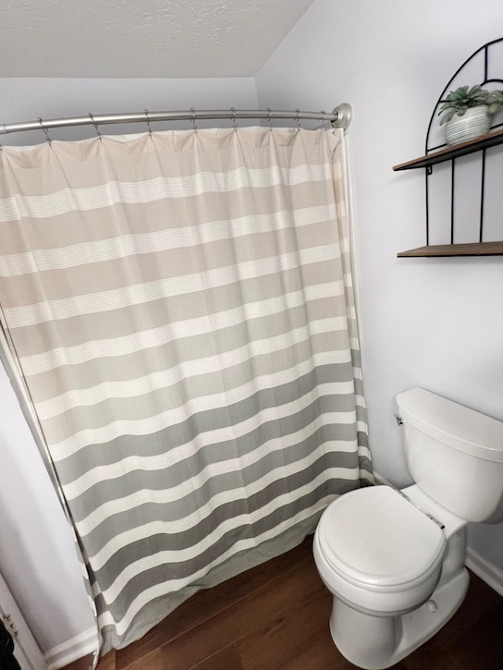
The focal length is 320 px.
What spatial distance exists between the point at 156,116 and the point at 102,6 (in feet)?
1.58

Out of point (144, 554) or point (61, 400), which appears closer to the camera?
point (61, 400)

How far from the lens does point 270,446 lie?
148 cm

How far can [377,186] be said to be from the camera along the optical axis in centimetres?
130

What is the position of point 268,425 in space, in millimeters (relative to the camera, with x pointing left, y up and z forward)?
(-73, -405, 1448)

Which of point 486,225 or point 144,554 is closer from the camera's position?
point 486,225

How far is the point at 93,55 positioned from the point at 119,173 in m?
0.80

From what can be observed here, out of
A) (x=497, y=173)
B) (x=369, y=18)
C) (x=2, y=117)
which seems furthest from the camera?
(x=2, y=117)

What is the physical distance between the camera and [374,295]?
1.48 metres

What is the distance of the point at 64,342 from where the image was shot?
1023mm

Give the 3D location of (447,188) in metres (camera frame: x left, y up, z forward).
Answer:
(-0.64, 0.48, 1.07)

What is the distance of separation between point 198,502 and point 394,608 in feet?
2.47

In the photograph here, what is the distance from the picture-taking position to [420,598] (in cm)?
100

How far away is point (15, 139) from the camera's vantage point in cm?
145

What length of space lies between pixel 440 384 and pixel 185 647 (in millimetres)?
1443

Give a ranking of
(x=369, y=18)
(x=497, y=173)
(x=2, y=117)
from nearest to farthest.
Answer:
(x=497, y=173) < (x=369, y=18) < (x=2, y=117)

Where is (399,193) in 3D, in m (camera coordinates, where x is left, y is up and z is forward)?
(-0.55, 0.53, 1.22)

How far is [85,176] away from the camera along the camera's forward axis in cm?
98

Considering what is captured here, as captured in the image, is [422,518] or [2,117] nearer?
[422,518]

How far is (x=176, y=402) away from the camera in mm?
1213

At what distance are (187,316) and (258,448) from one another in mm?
690

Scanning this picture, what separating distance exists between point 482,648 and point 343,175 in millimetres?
1857

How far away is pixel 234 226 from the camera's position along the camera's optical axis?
3.99 feet
